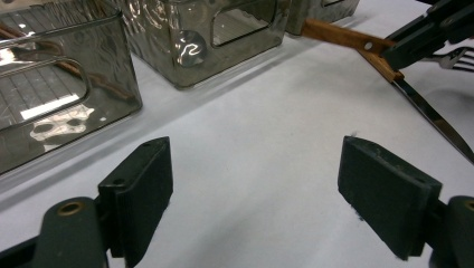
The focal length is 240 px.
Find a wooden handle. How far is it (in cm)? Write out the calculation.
Pixel: (318, 30)
Edges: (303, 26), (386, 48)
Apparent size = sqrt((386 - 303)^2 + (48 - 26)^2) = 86 px
Physical size ≈ 8.3 cm
Depth = focal length * physical size / apparent size = 240 * 8.3 / 86 = 23.2 cm
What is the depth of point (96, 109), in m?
0.168
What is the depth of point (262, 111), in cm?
21.1
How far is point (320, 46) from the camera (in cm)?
29.8
